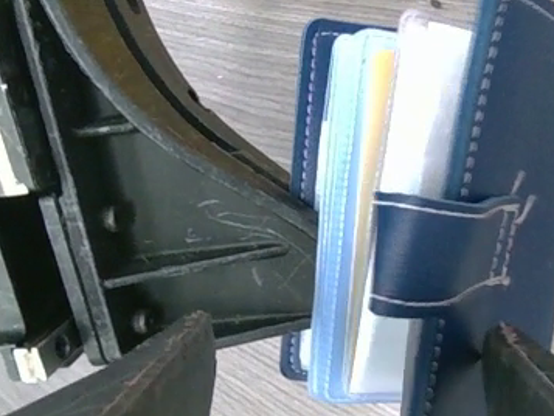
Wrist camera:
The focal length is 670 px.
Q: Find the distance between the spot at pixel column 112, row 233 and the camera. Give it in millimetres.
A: approx. 181 millimetres
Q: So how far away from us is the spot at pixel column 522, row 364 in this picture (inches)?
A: approx. 4.3 inches
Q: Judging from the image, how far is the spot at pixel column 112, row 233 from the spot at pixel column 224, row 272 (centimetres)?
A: approx. 3.0 centimetres
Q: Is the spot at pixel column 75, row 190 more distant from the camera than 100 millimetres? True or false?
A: true
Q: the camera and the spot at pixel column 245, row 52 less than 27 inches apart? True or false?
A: true
